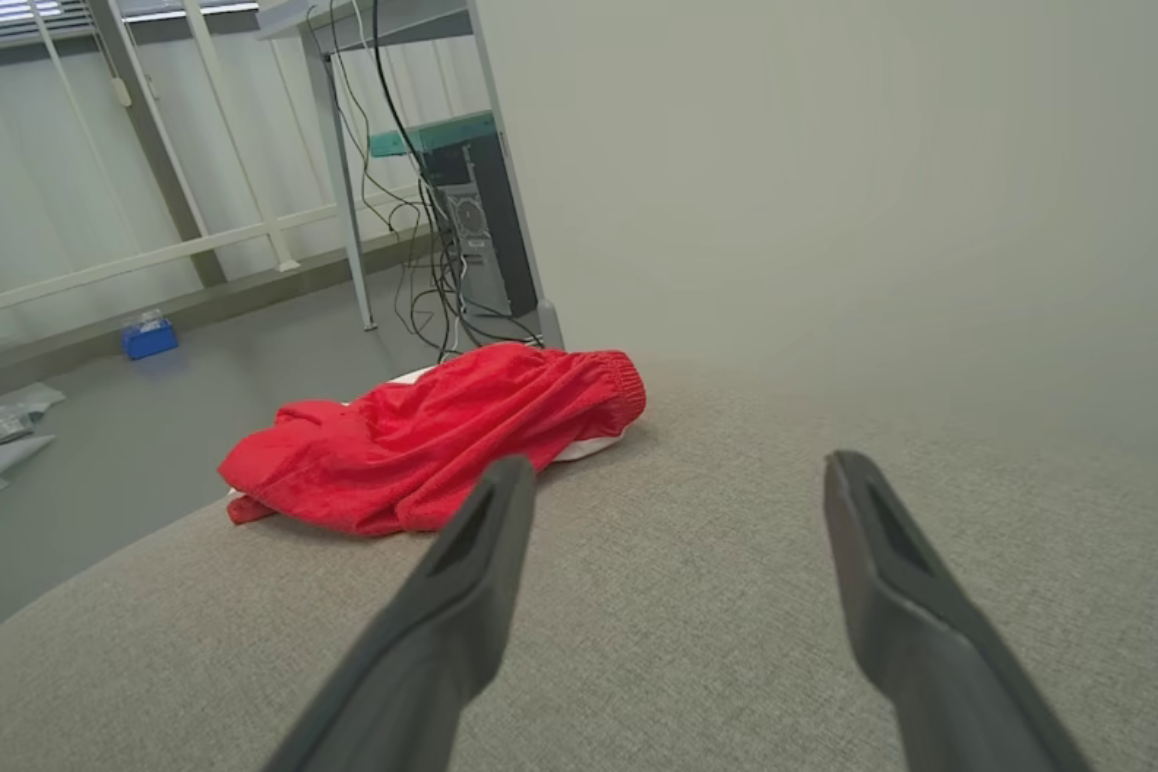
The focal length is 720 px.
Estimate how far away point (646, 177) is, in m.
0.889
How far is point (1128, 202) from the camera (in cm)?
52.7
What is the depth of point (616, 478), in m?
0.376
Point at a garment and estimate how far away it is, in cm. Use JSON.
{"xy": [367, 467], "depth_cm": 35.9}
